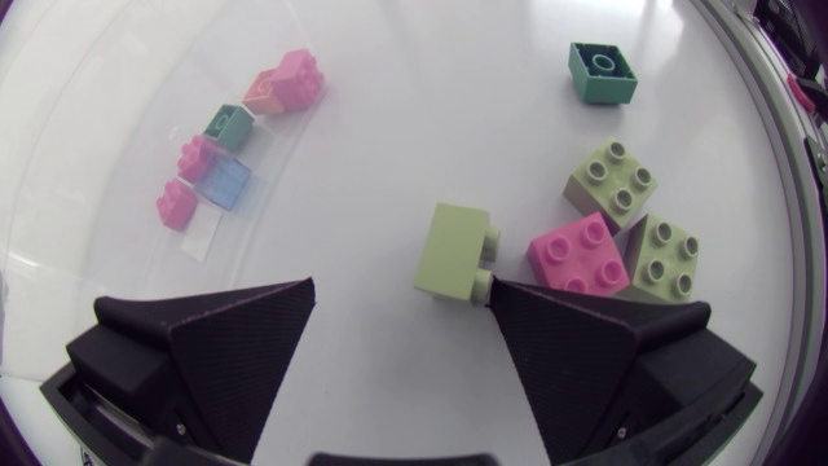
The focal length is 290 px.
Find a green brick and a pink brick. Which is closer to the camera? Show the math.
Green brick: pixel (461, 241), depth ≈ 9.3 cm
Pink brick: pixel (176, 202), depth ≈ 17.7 cm
Depths: 9.3 < 17.7
Closer: green brick
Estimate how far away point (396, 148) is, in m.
0.156
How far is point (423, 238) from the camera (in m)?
0.132
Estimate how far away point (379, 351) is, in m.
0.118
